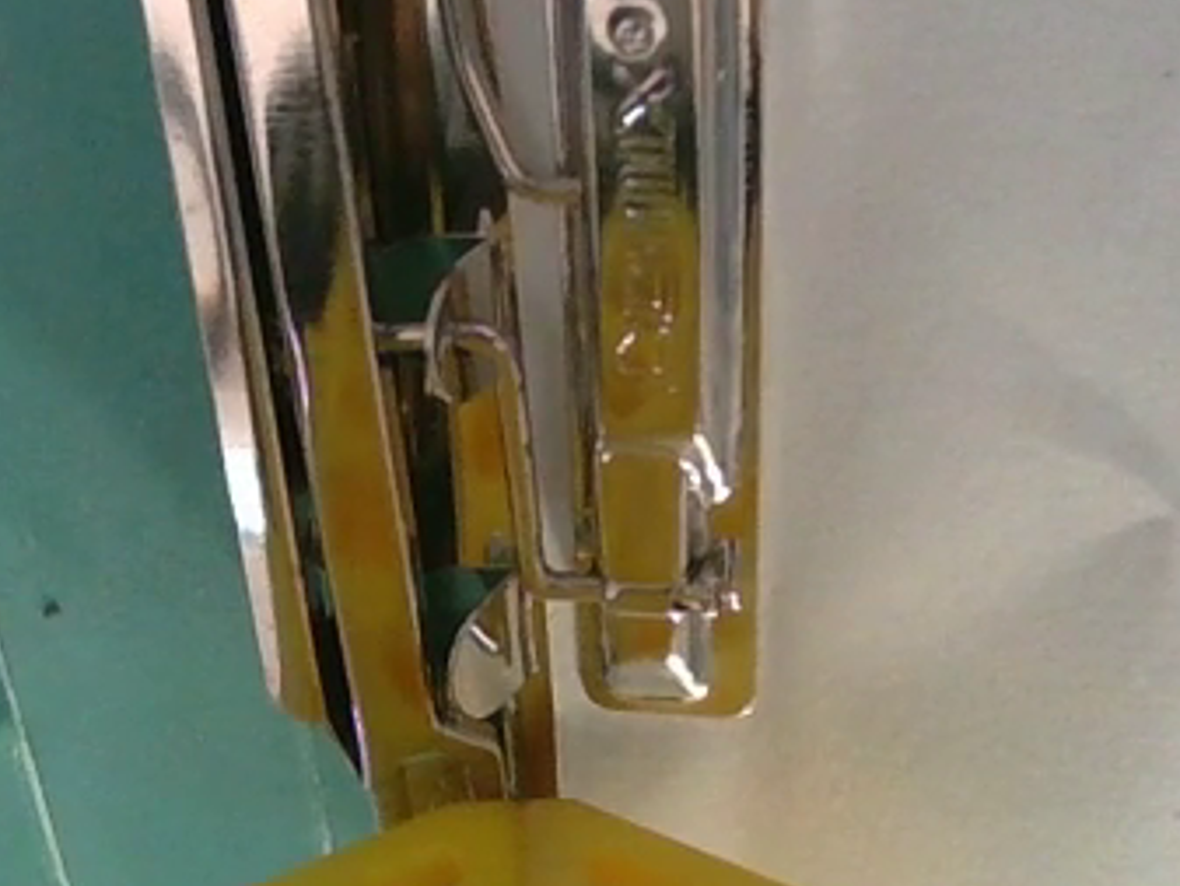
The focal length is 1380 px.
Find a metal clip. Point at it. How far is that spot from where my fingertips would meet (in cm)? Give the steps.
Where the fingertips would meet: pixel (531, 870), depth ≈ 9.4 cm
Metal clip: pixel (491, 492), depth ≈ 7.8 cm
Forward = object depth − fingertip depth = 7.8 − 9.4 = -1.6 cm
Right of the fingertips ≈ -0.2 cm
Down from the fingertips ≈ -2.7 cm
Straight-line distance = √(forward² + right² + down²) = √((-1.6)² + (-0.2)² + (-2.7)²) = 3.1 cm
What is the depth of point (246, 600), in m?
0.087
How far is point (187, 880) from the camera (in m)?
0.098
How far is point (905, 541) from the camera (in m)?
0.082
